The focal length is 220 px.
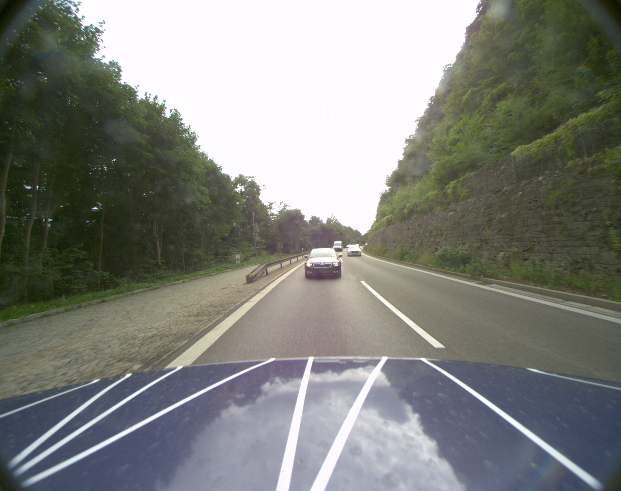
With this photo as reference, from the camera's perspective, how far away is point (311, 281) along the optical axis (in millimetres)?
10226

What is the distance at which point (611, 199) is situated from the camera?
18.8 ft

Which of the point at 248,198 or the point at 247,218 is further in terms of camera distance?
the point at 248,198

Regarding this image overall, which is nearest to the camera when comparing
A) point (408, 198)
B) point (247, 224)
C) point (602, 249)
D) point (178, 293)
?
point (602, 249)

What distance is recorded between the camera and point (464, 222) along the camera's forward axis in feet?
39.0

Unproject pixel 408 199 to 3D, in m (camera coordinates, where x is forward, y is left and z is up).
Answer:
(22.68, -10.08, 5.00)

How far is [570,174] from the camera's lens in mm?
7039

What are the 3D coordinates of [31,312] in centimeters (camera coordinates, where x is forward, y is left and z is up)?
(796, 1023, -237)

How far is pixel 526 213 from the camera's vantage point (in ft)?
27.2

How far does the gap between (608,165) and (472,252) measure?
5294 millimetres

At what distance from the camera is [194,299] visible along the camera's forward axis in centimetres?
833

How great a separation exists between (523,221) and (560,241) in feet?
5.56

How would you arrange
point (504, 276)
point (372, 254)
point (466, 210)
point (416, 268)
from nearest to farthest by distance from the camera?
point (504, 276) → point (466, 210) → point (416, 268) → point (372, 254)

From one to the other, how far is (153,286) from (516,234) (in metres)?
18.2

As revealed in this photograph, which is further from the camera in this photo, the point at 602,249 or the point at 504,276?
the point at 504,276

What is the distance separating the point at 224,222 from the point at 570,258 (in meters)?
29.7

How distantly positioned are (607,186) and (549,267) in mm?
2556

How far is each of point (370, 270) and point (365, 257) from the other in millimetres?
14603

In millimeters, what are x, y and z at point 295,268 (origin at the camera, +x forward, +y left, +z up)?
(16765, 1223, -1547)

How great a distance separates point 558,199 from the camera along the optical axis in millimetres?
7155

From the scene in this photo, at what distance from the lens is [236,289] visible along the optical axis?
369 inches

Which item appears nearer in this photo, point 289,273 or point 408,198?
point 289,273

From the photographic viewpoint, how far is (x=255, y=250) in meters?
42.3
